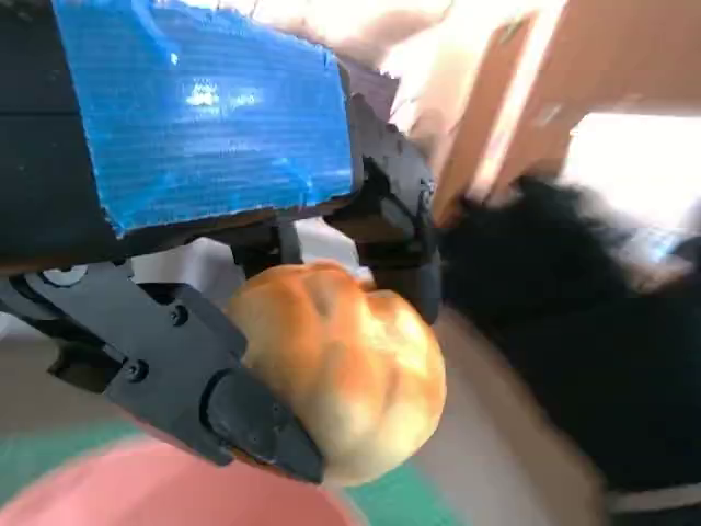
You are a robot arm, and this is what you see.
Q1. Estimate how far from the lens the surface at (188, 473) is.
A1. ~27.9 cm

